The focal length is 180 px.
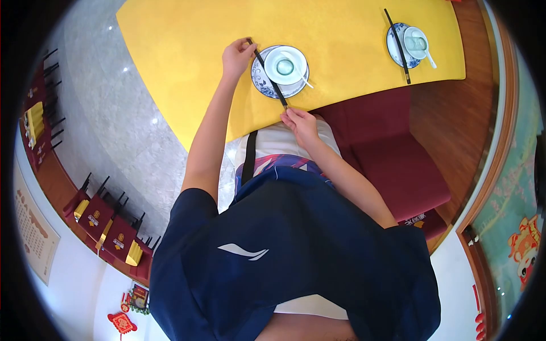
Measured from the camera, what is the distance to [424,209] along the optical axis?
565 mm

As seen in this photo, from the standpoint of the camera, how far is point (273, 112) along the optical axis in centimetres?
53.4

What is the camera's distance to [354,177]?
39.2 cm

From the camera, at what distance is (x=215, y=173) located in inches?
14.14

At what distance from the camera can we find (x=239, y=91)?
483mm

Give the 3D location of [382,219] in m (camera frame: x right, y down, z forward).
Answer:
(0.210, 0.094, 0.315)

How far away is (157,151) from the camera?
4.719 feet

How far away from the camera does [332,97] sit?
498 mm

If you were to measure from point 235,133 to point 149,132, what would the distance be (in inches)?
53.73

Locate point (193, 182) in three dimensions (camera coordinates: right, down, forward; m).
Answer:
(-0.174, 0.016, 0.311)

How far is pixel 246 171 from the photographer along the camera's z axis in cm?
47.8

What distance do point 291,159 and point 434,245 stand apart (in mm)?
1520

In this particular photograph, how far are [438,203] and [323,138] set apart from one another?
652mm

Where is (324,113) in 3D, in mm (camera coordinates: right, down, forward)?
(210, -303, 809)

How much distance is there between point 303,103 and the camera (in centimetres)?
51.2

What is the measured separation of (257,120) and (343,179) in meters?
0.329

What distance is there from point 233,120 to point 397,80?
581mm

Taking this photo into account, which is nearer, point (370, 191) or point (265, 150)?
point (370, 191)

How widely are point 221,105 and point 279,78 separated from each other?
7.09 inches
